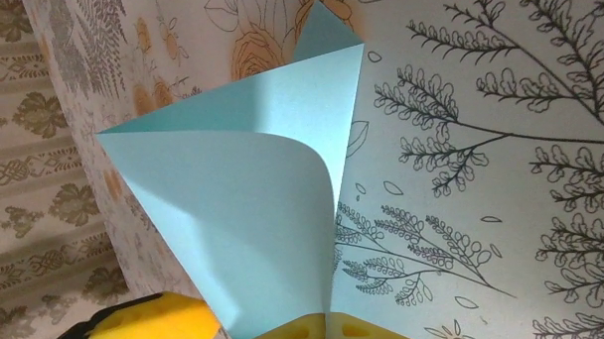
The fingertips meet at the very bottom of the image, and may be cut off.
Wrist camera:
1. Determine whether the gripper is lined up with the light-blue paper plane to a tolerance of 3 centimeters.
no
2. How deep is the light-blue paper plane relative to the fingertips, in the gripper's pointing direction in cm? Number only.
2.5
